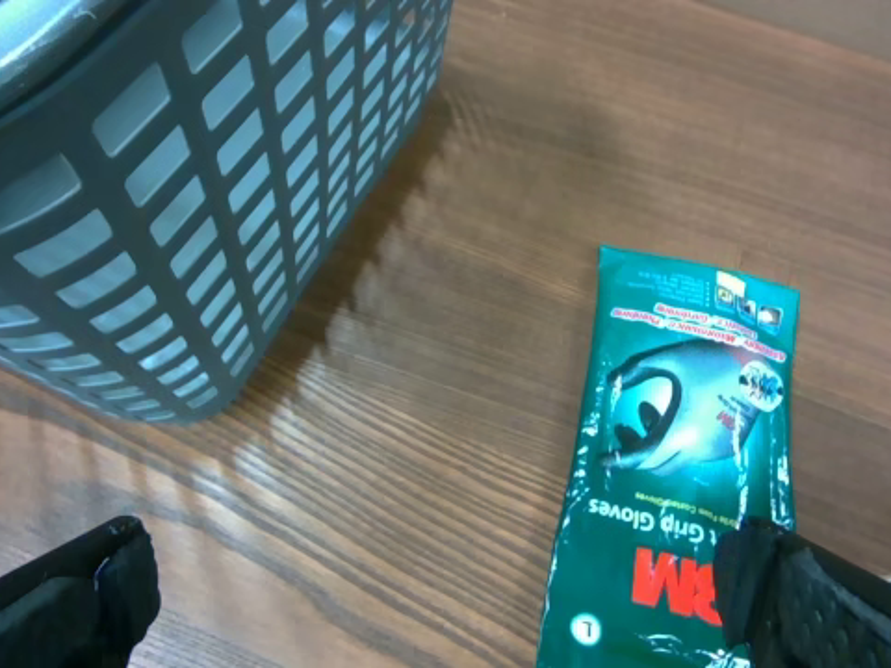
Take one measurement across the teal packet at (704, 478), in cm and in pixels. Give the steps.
True size ≈ 13.0 cm
Endpoints: (573, 457), (791, 492)
Apparent size = √((791 - 573)² + (492 - 457)²) = 221 px
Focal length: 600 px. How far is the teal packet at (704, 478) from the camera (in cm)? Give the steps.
Depth = focal length · true size / apparent size = 600 · 13.0 / 221 = 35.3 cm
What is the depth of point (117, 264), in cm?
18.6
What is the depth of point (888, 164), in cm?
50.1
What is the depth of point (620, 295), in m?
0.40
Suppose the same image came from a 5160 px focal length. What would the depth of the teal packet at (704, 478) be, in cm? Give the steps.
Depth = focal length · true size / apparent size = 5160 · 13.0 / 221 = 303.5 cm
